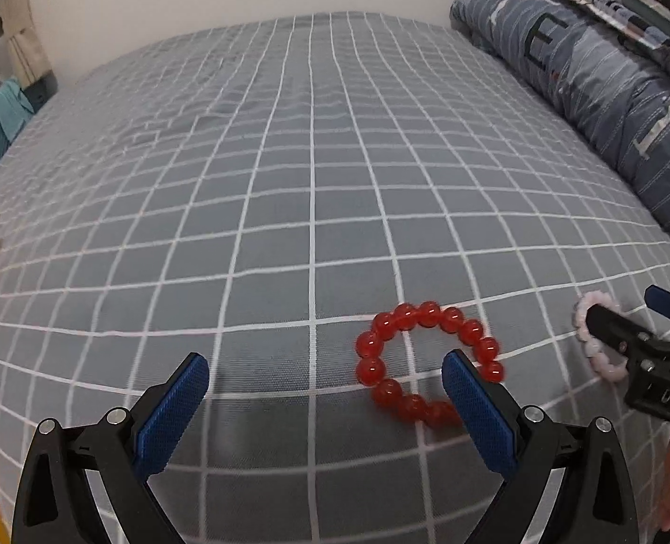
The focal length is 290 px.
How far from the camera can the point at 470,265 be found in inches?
6.89

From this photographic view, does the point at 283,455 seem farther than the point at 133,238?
No

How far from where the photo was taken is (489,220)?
203 mm

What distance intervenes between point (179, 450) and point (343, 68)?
560 millimetres

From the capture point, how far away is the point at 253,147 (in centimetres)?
26.2

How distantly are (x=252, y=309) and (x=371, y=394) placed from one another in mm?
77

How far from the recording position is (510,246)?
0.186m

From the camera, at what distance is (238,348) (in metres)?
0.139

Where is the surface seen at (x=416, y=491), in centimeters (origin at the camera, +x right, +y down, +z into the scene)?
(3.7, 9.6, 9.7)

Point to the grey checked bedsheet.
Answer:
(308,179)

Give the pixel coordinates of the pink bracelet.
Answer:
(593, 348)

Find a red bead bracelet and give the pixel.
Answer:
(425, 361)

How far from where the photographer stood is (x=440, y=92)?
0.385 meters

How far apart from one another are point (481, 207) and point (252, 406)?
8.53 inches

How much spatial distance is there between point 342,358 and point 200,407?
7.4cm

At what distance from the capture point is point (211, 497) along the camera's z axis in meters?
0.091

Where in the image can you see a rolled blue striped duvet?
(610, 90)

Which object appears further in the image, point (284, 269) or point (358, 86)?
point (358, 86)

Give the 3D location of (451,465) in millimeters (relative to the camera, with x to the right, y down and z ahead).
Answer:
(54, 88, 103)

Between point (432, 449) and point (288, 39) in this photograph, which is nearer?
point (432, 449)

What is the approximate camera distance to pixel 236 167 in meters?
0.240
